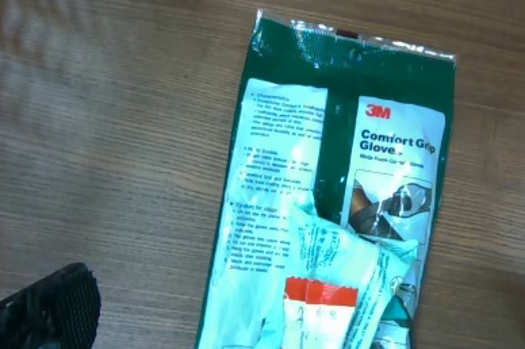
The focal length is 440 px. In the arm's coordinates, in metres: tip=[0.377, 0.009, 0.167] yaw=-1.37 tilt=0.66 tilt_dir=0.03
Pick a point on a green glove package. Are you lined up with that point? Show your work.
Green glove package: at (336, 164)
Going straight down, the gripper lands at: (293, 247)
Offset right in the picture ≈ 0.027 m
Offset up in the picture ≈ 0.047 m
Picture right, in the arm's axes = (cos(yaw), sin(yaw)) = (cos(-1.37), sin(-1.37)) = (0.199, -0.980)
Picture up, in the arm's axes = (-sin(yaw), cos(yaw)) = (0.980, 0.199)
Move = offset right × picture right + offset up × picture up = 0.027 × (0.199, -0.980) + 0.047 × (0.980, 0.199) = (0.051, -0.017) m
Target = tip + move = (0.377, 0.009) + (0.051, -0.017) = (0.428, -0.008) m
Length of the move = √(0.051² + (-0.017)²) = 0.054 m
Lined up (within 0.02 m)? 0.054 ≥ 0.02, so no
